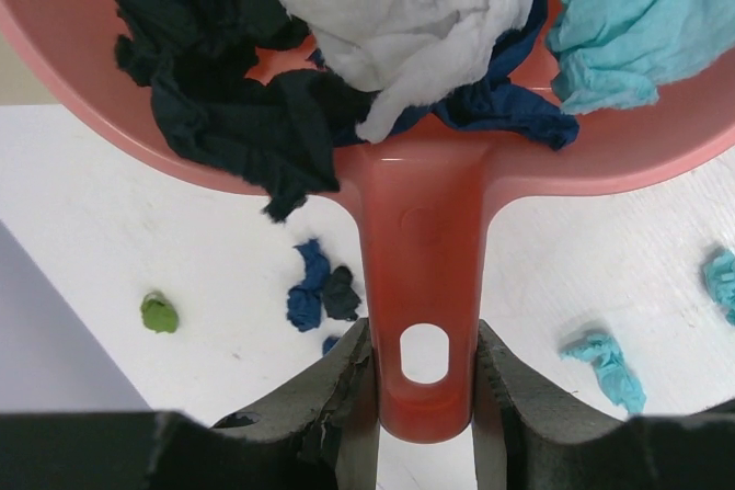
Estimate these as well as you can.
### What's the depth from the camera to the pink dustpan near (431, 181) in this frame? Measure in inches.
3.8 inches

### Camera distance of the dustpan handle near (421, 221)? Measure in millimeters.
101 millimeters

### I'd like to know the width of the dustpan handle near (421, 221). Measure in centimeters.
2.6 centimeters

